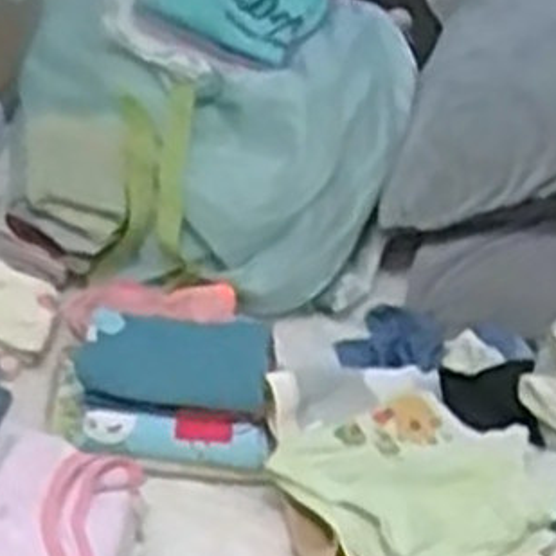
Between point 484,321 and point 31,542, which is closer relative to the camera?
point 31,542

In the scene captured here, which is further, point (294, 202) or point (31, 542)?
point (294, 202)

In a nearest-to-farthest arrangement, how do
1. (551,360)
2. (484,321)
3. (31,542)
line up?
(31,542) < (551,360) < (484,321)

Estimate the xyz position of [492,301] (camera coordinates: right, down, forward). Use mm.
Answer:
(214, 24, 1412)

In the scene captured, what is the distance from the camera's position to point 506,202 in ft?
4.500

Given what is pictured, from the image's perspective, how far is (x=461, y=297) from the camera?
4.698ft

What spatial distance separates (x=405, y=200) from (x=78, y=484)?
480 millimetres

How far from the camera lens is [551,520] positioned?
1.157 m

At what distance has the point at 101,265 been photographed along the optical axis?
1409mm

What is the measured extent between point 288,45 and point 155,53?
134mm

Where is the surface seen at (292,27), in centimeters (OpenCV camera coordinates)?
(1.3, -24.5, 140.5)

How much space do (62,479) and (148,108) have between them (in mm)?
460

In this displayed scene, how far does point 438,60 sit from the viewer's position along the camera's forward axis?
155.6 centimetres

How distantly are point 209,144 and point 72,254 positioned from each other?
0.173m

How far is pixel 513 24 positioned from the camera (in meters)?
1.503

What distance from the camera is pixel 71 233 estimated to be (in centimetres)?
137.8

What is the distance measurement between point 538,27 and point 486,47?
0.056 metres

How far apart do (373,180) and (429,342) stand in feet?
0.571

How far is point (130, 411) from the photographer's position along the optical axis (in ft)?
4.005

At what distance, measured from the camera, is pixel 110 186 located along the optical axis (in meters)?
1.434

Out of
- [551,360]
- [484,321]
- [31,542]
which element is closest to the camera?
[31,542]

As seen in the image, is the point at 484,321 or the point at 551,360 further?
the point at 484,321

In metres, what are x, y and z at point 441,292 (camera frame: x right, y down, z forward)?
(0.168, 0.016, 1.449)
